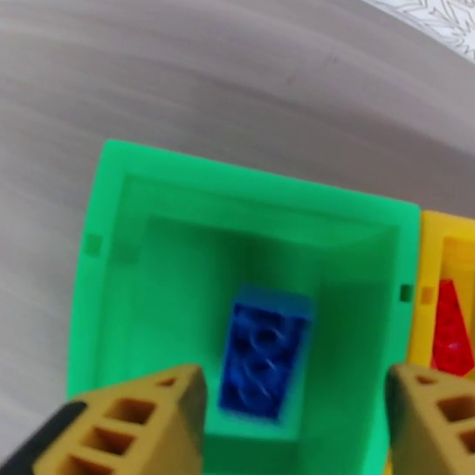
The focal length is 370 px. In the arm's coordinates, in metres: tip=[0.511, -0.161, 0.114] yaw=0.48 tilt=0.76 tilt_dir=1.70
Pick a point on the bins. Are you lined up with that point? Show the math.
Bins: at (254, 191)
Going straight down, the gripper lands at: (246, 350)
Error right in the picture ≈ -0.008 m, ignoring height (the point only appears right of the landing spot because of the viewpoint)
Error up in the picture ≈ 0.059 m
Picture right, in the arm's axes = (cos(yaw), sin(yaw)) = (cos(0.48), sin(0.48)) = (0.887, 0.462)
Picture up, in the arm's axes = (-sin(yaw), cos(yaw)) = (-0.462, 0.887)
Move = error right * picture right + error up * picture up = -0.008 * (0.887, 0.462) + 0.059 * (-0.462, 0.887) = (-0.034, 0.049) m
New position = tip + move = (0.511, -0.161) + (-0.034, 0.049) = (0.477, -0.112) m
Length of the move = sqrt((-0.034)^2 + 0.049^2) = 0.060 m
Lined up (within 0.02 m)? 0.060 >= 0.02, so no
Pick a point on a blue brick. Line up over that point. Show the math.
Blue brick: at (264, 358)
Going straight down, the gripper lands at: (246, 350)
Error right in the picture ≈ 0.007 m
Error up in the picture ≈ -0.004 m
Picture right, in the arm's axes = (cos(yaw), sin(yaw)) = (cos(0.48), sin(0.48)) = (0.887, 0.462)
Picture up, in the arm's axes = (-sin(yaw), cos(yaw)) = (-0.462, 0.887)
Move = error right * picture right + error up * picture up = 0.007 * (0.887, 0.462) + (-0.004) * (-0.462, 0.887) = (0.008, 0.000) m
New position = tip + move = (0.511, -0.161) + (0.008, 0.000) = (0.519, -0.161) m
Length of the move = sqrt(0.008^2 + 0.000^2) = 0.008 m
Already lined up (within 0.02 m)? 0.008 < 0.02, so yes
